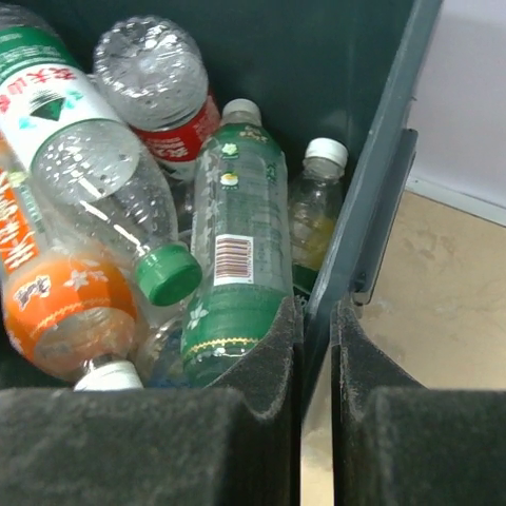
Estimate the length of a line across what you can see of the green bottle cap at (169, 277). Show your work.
Real span ≈ 2.6 cm
Endpoints: (150, 252), (184, 296)
Span in pixels = √((184 - 150)² + (296 - 252)²) = 56 px
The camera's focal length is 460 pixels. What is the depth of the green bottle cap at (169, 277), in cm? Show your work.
Depth = focal length × real span / span in pixels = 460 × 2.6 / 56 = 21.4 cm
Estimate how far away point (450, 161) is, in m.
0.513
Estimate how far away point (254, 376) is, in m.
0.083
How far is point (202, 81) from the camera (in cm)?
27.1
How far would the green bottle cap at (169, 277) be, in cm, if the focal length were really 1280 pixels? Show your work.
Depth = focal length × real span / span in pixels = 1280 × 2.6 / 56 = 59.4 cm
